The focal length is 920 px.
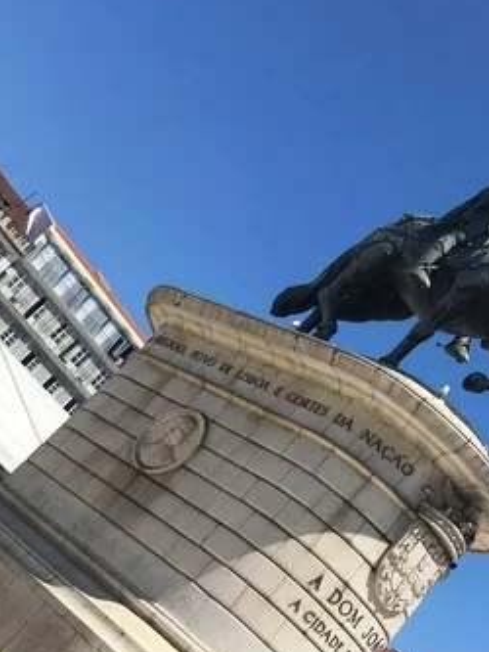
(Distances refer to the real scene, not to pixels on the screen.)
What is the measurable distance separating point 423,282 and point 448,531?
408 centimetres

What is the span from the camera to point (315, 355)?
12.5m

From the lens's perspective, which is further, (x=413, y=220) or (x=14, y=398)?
(x=14, y=398)

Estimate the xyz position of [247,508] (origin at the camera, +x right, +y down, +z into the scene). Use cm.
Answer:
(3, 231, 1161)

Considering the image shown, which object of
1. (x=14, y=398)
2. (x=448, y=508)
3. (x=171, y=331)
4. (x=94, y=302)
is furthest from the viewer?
(x=94, y=302)

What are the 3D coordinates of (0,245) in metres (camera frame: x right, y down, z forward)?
(-14.96, -4.83, 59.13)

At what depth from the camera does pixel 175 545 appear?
458 inches

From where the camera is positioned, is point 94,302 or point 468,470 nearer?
point 468,470

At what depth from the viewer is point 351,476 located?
11663 mm

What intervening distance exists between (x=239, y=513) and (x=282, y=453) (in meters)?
1.04

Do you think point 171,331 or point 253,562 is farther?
point 171,331

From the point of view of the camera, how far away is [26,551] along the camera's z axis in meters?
11.4

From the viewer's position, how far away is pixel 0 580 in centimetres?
1092

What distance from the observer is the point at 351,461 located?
11.7 m

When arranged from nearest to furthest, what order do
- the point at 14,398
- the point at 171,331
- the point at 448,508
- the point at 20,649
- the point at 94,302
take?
the point at 20,649 → the point at 448,508 → the point at 171,331 → the point at 14,398 → the point at 94,302

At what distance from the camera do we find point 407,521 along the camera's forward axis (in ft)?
38.2

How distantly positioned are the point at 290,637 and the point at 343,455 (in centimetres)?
242

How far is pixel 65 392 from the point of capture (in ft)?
201

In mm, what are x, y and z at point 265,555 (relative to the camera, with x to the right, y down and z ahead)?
(246, 2799, 11119)

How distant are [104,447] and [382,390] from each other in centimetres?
433

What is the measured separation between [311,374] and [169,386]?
8.68 ft

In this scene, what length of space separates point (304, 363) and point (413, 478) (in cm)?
220

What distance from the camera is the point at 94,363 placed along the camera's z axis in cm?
6390
